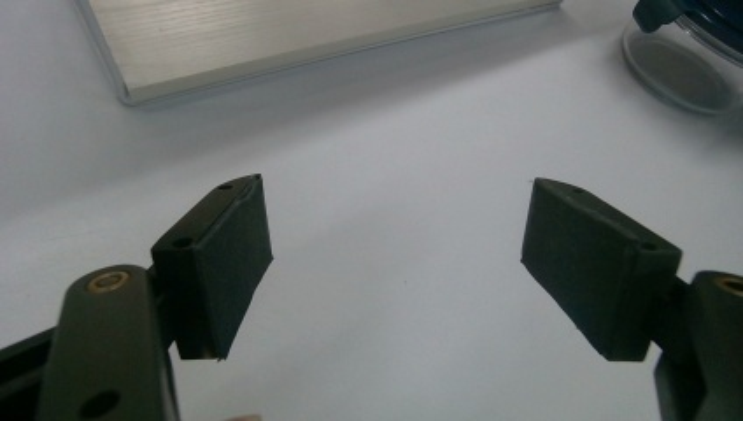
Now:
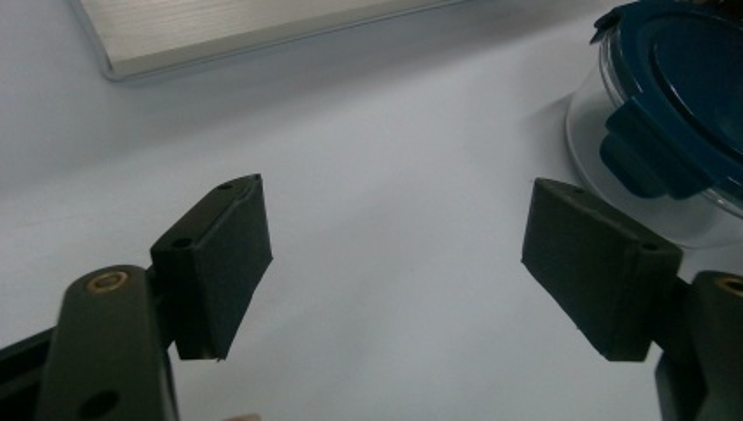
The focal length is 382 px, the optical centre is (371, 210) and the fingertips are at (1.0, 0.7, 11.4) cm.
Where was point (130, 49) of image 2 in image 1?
[146, 77]
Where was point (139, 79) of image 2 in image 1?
[154, 104]
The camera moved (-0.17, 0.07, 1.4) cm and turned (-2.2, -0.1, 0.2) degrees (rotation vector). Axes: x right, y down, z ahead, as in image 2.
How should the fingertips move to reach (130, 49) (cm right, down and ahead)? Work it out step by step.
Same point in image 1: (146, 77)
Lens distortion: small
Without the rotation = (146, 77) rotated by (2.2, 0.1, -0.2) degrees = (143, 61)
Shift in x = 143 - 130 = 13 px
Pixels from centre = 143 - 371 = -228 px
Depth = (focal length * move right - pixels from centre * move ahead) / shift = (382 * (-0.17) - (-228) * 1.4) / 13 = (-64.94 - (-319.2)) / 13 = 254.26 / 13 = 19.6 cm
Right of the camera ~ -12.6 cm
Down from the camera ~ -8.3 cm
Offset = (right, down, depth) - fingertips = (-12.6, -8.3, 19.6) - (1.0, 0.7, 11.4) = (-13.6, -9.0, 8.2) cm
Would closing now pinch that exact spot? no
